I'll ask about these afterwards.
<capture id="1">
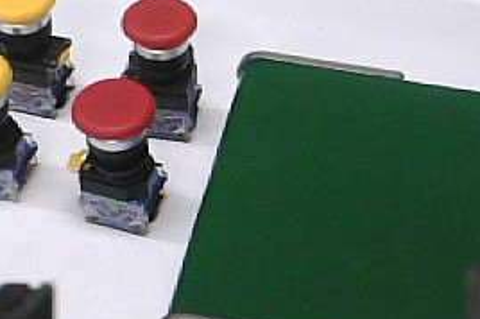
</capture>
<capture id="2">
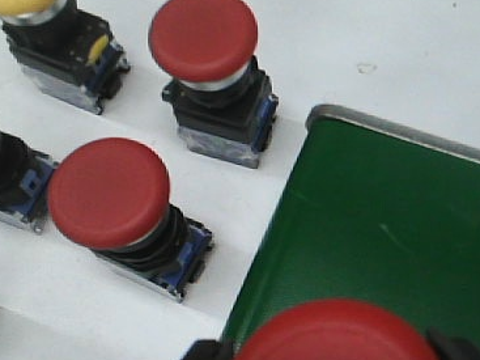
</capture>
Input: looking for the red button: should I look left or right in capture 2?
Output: left
